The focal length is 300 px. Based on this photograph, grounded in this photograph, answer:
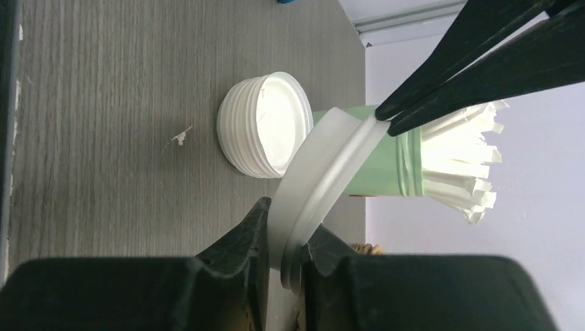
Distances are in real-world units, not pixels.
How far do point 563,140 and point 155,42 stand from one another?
0.769 meters

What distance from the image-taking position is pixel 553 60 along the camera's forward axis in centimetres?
8.7

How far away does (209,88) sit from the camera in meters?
0.254

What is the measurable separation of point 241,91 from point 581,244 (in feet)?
2.423

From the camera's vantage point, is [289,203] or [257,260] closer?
[257,260]

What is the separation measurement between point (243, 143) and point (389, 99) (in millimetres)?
146

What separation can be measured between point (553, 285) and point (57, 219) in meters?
0.828

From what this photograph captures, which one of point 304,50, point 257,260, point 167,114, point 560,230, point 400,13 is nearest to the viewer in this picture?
point 257,260

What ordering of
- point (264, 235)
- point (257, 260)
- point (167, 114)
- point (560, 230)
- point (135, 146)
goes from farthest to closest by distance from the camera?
point (560, 230) > point (167, 114) > point (135, 146) > point (264, 235) > point (257, 260)

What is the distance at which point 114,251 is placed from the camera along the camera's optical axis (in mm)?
175

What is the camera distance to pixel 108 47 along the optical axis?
176mm

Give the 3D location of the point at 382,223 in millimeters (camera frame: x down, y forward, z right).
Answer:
(149, 768, 230)

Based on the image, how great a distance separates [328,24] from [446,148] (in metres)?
0.336

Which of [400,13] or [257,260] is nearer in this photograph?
[257,260]

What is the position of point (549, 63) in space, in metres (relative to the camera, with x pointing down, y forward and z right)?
(-0.029, 0.087, 0.074)

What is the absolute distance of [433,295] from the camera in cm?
3.1

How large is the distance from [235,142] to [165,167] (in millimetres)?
59

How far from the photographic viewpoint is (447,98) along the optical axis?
0.105m

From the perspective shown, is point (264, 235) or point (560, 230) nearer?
point (264, 235)

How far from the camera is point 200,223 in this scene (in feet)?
0.790

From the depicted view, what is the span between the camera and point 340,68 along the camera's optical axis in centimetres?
57.8

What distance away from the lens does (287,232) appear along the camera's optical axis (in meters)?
0.102

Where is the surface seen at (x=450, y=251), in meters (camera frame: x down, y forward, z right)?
(0.200, 0.697, 0.367)
